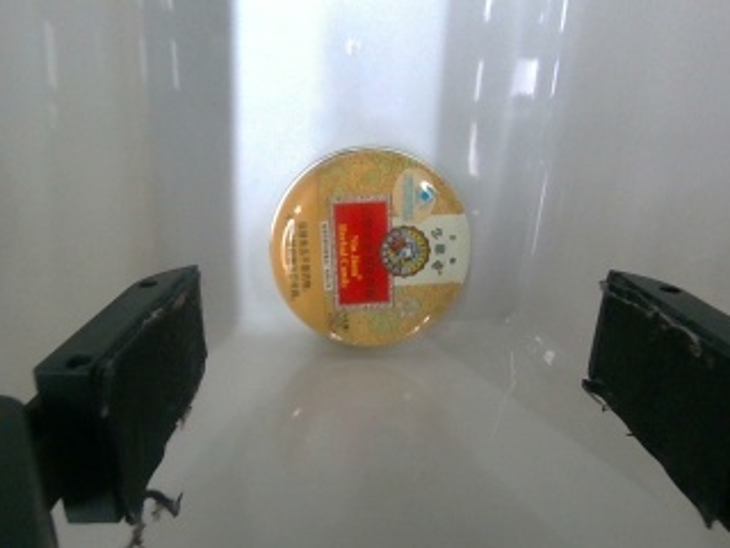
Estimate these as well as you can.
The round golden tin @ (368, 243) appears at a camera distance of 17.2 cm.
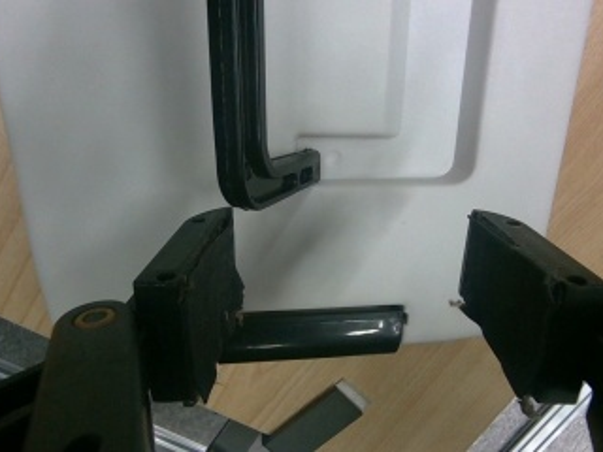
The point at (402, 228) appears at a camera distance of 13.7 cm.
